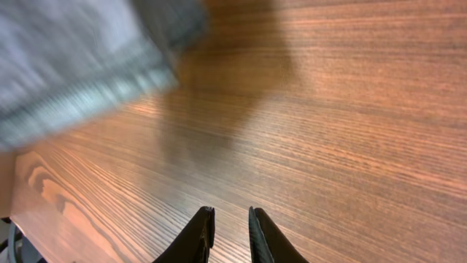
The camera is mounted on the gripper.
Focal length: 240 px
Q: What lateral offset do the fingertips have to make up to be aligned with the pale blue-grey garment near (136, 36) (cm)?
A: Left: 6.9 cm.
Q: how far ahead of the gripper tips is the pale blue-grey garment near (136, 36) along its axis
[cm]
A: 11.1 cm.
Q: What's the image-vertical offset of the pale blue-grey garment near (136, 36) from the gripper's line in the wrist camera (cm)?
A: Up: 6.2 cm.
